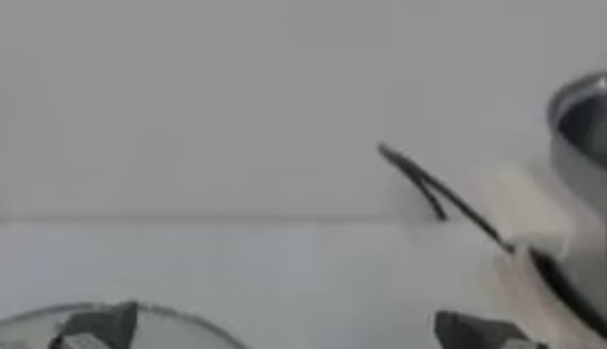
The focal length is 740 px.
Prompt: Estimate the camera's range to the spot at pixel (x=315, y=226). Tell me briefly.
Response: Estimated at 75 cm.

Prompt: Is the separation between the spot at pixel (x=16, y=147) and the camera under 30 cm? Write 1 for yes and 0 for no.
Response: 0

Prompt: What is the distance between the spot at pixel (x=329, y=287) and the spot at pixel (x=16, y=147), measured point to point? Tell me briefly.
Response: About 34 cm, straight-line.

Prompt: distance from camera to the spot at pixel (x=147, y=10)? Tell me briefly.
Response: Around 67 cm.

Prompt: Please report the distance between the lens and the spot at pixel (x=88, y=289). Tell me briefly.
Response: 64 cm, roughly.

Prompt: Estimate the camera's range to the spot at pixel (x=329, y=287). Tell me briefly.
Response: Somewhere near 65 cm.

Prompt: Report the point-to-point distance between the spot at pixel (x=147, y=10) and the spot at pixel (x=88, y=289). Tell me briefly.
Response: Looks like 26 cm.

